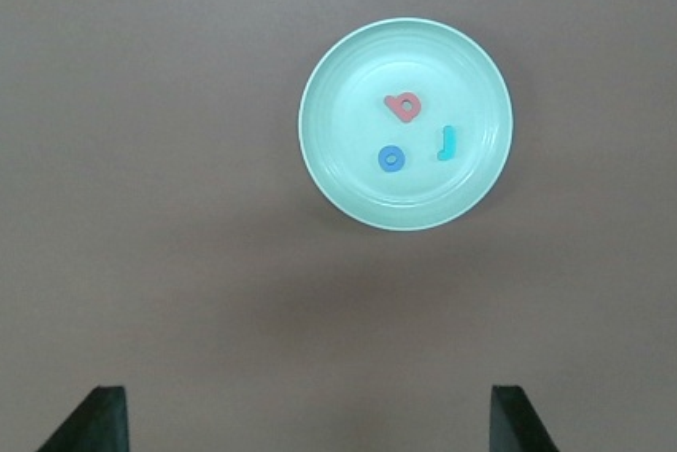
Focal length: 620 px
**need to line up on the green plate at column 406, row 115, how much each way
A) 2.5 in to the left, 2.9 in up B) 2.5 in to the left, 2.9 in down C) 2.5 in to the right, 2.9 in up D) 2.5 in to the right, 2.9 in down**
C

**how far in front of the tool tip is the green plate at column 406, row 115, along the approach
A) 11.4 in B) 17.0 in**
B

